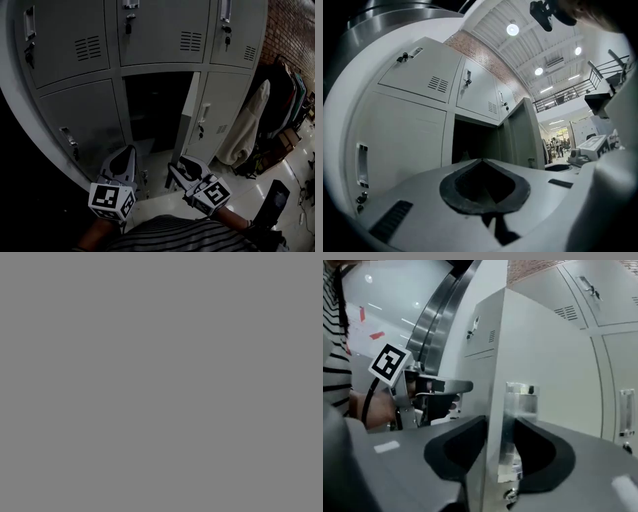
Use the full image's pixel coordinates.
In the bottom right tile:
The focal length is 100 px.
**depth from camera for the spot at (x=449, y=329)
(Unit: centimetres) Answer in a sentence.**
The spot at (x=449, y=329) appears at a camera distance of 51.1 centimetres.

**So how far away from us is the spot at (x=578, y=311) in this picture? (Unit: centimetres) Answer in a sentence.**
Looking through the camera, the spot at (x=578, y=311) is about 15.9 centimetres away.

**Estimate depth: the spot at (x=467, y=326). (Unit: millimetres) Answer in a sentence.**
The range from the camera to the spot at (x=467, y=326) is 608 millimetres.

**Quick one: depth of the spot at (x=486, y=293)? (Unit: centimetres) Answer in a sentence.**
The spot at (x=486, y=293) is at a depth of 71.1 centimetres.

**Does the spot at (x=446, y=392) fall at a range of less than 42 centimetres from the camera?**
Yes

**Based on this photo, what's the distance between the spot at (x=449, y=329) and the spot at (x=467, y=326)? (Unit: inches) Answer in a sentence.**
The spot at (x=449, y=329) and the spot at (x=467, y=326) are 6.1 inches apart.

